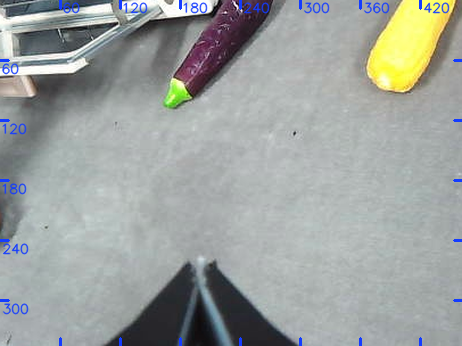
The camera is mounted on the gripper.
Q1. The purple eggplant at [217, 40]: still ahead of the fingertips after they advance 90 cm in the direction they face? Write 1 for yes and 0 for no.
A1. 0

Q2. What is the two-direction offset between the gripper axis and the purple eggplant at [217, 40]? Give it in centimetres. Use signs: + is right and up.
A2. (1.5, 1.1)

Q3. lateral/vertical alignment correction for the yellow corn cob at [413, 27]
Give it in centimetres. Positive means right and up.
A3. (17.0, 3.3)

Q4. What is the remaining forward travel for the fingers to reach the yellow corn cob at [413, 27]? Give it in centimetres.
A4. 31.4

